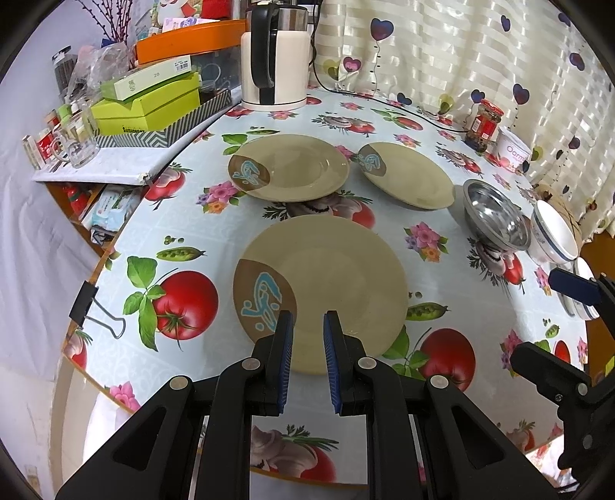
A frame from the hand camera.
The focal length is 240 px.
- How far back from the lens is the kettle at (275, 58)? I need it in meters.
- 0.313 meters
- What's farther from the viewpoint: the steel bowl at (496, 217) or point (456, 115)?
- point (456, 115)
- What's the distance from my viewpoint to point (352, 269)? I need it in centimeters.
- 21.2 centimeters
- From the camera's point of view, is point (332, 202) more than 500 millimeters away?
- no
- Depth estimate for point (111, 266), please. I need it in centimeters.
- 19.9 centimeters
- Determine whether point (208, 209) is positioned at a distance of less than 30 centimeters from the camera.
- yes
